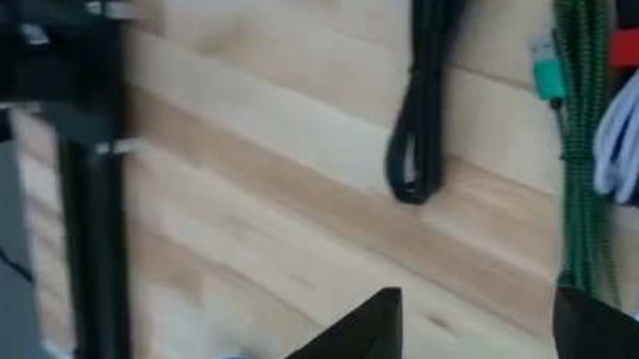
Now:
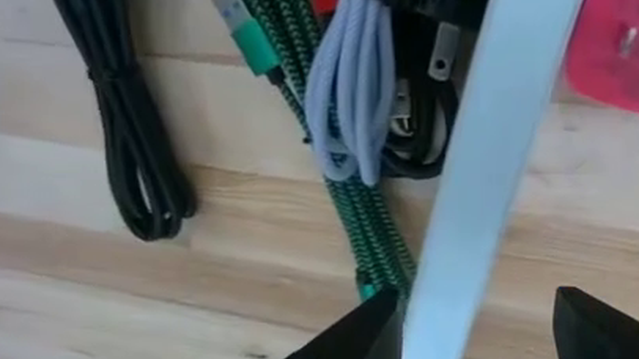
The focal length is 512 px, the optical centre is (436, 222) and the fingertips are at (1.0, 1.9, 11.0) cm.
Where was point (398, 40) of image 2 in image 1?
out of view
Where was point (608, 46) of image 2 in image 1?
out of view
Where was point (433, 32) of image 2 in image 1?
out of view
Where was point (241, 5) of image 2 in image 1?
[551, 47]
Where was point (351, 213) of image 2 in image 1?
[579, 224]
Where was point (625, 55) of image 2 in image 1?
out of view
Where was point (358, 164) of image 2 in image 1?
[618, 188]
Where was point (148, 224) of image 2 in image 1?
[401, 191]
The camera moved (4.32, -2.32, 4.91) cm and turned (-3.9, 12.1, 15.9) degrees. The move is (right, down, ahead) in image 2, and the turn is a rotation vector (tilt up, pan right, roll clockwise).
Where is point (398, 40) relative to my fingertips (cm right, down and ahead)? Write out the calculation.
In image 1: out of view, so can't triangulate
Estimated depth ≈ 15.6 cm
Right of the camera = (x - centre x) × depth / focal length = (398 - 436) × 15.6 / 512 = -1.2 cm
Down from the camera = (y - centre y) × depth / focal length = (40 - 222) × 15.6 / 512 = -5.5 cm
From the fingertips = (right, down, depth) - fingertips = (-1.2, -5.5, 15.6) - (1.0, 1.9, 11.0) = (-2.2, -7.4, 4.6) cm
Would closing now pinch that exact spot? no
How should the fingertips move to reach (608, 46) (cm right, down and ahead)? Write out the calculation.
In image 1: out of view, so can't triangulate
Estimated depth ≈ 12.7 cm
Right of the camera = (x - centre x) × depth / focal length = (608 - 436) × 12.7 / 512 = 4.3 cm
Down from the camera = (y - centre y) × depth / focal length = (46 - 222) × 12.7 / 512 = -4.4 cm
From the fingertips = (right, down, depth) - fingertips = (4.3, -4.4, 12.7) - (1.0, 1.9, 11.0) = (3.3, -6.3, 1.7) cm
Would closing now pinch that exact spot? no
